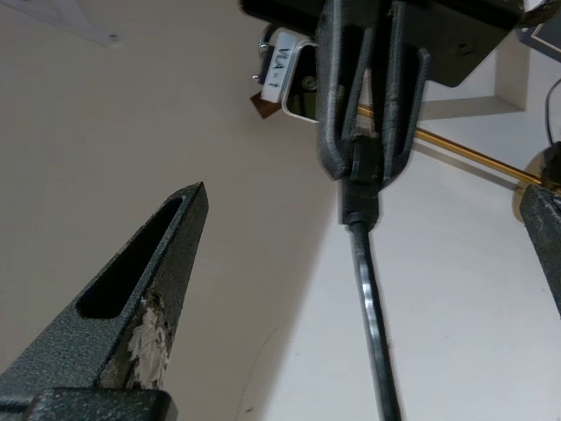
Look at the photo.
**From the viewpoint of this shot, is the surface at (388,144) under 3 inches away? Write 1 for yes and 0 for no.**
0

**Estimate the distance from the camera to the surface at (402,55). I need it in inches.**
5.8 inches.

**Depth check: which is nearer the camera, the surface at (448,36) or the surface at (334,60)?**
The surface at (334,60).

